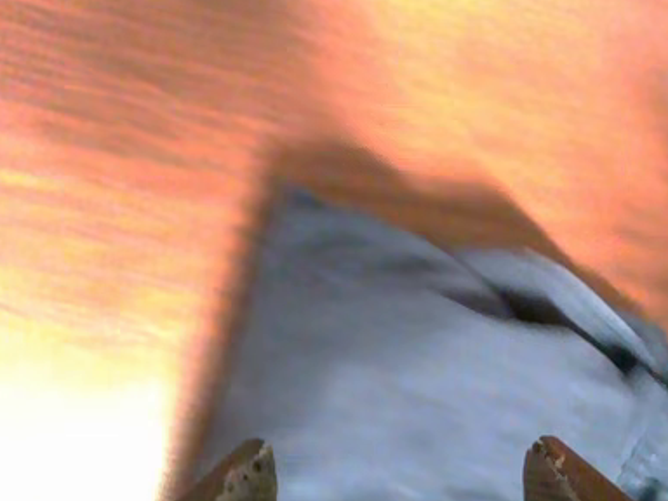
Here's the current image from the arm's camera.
I need to know which is nearer the camera, the surface at column 86, row 470 or the surface at column 435, row 91.
[a] the surface at column 435, row 91 [b] the surface at column 86, row 470
-> [b] the surface at column 86, row 470
In terms of distance from the camera, does the surface at column 656, row 261 exceed the surface at column 371, row 470?
[a] Yes [b] No
-> [a] Yes
Report the depth value at the surface at column 230, row 334.
[a] 4 inches [b] 1 inch [c] 2 inches [d] 9 inches
-> [d] 9 inches
So how far is the surface at column 435, row 91 from the surface at column 336, row 254?
[a] 4 inches [b] 7 inches
-> [a] 4 inches
Q: distance between the surface at column 86, row 470 and the surface at column 656, row 261?
[a] 12 inches [b] 8 inches
-> [a] 12 inches
